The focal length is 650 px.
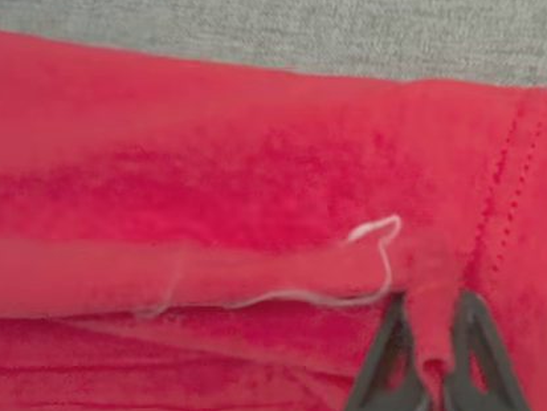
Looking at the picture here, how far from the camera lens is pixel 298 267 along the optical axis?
133mm

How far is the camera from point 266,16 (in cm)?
15.9

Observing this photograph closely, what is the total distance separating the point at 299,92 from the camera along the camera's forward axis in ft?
0.468

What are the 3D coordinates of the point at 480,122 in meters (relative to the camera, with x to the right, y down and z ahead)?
(0.040, -0.016, 0.121)

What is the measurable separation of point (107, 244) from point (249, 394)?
1.87 inches

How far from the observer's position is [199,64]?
161 mm

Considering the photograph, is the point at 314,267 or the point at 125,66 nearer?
the point at 314,267

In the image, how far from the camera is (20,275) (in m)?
0.161

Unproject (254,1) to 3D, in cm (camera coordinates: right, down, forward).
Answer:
(-0.4, -4.8, 16.1)

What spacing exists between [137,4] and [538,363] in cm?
12.8

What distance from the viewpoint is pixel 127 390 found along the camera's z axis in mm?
151

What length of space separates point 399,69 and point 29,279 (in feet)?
0.315

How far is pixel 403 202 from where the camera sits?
5.01 inches

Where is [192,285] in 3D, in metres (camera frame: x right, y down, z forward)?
(-0.016, 0.017, 0.141)

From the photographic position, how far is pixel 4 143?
0.172 metres

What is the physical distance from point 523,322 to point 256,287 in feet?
0.177

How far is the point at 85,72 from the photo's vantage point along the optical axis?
0.171m

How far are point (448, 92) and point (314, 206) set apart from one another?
36 mm

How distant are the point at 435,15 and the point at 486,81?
0.066 feet
